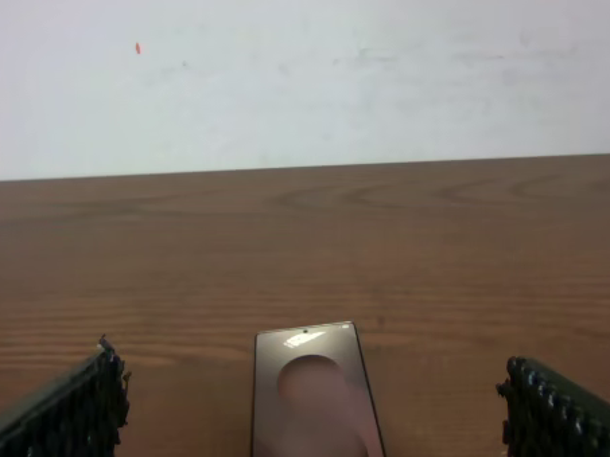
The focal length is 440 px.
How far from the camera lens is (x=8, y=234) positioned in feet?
1.64

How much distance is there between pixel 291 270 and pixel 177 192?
233 millimetres

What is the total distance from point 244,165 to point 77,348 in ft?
1.13

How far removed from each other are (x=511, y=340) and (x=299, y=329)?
16.1cm

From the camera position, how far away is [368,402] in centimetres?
28.4

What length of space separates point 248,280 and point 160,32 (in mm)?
339

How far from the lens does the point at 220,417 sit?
282 mm

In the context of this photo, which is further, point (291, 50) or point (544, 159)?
point (544, 159)

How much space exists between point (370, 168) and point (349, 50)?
0.16m

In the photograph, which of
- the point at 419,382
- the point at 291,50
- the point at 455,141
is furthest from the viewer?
the point at 455,141

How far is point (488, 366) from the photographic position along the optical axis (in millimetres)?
303

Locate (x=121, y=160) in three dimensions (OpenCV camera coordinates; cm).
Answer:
(-25.3, -9.4, 61.7)

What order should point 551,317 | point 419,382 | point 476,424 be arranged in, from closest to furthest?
point 476,424 → point 419,382 → point 551,317

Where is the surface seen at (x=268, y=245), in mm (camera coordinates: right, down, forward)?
(-37, 17, 450)

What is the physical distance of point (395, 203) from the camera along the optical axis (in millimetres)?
515

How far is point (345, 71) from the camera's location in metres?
0.56

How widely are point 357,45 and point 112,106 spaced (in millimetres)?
327

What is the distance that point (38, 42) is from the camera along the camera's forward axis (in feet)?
1.78

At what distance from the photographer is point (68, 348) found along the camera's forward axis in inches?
13.47

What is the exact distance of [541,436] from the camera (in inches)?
3.15

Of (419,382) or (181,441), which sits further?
(419,382)

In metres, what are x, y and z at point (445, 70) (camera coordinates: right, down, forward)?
(0.184, -0.207, 0.563)

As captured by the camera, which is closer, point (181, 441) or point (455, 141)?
point (181, 441)
